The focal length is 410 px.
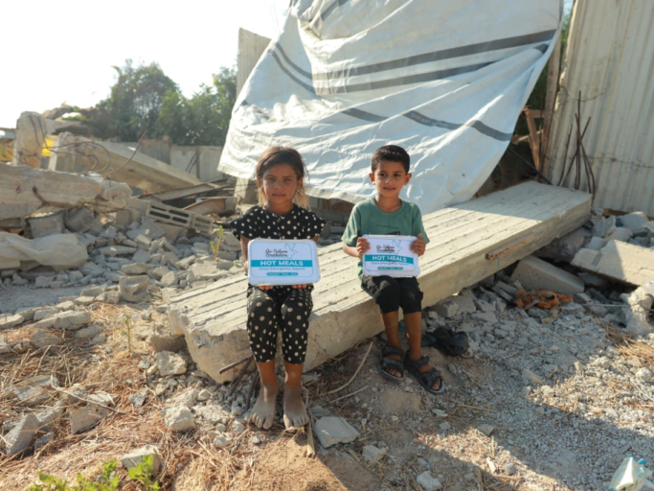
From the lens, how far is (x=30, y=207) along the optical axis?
193 inches

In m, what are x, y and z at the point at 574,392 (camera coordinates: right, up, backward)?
(1.48, -0.88, -2.49)

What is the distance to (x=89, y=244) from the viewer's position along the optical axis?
5.07 m

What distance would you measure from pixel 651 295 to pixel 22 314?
5.04 m

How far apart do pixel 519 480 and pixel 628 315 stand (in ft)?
7.15

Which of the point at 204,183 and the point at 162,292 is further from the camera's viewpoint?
the point at 204,183

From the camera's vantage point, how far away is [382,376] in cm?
246

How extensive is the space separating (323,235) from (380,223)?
3.50 meters

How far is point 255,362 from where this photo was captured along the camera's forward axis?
229 centimetres

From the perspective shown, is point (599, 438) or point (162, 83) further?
point (162, 83)

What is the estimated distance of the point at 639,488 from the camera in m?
1.74

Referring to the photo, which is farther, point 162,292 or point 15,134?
point 15,134

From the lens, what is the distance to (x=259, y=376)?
2.18 meters

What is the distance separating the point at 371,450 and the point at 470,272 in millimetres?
1849

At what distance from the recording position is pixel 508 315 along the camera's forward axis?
11.2ft

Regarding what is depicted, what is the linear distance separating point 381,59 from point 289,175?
4271 millimetres

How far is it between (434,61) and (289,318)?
14.9 ft

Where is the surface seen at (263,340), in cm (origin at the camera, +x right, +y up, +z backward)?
(-30, -46, -199)

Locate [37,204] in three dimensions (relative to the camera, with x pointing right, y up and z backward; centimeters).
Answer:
(-345, 48, -495)

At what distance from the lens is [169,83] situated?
18.0m

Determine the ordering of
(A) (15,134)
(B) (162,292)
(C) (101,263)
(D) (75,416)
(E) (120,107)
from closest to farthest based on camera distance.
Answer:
1. (D) (75,416)
2. (B) (162,292)
3. (C) (101,263)
4. (A) (15,134)
5. (E) (120,107)

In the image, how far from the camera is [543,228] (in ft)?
13.3

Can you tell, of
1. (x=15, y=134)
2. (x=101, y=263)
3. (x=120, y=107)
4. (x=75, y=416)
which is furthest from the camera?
(x=120, y=107)
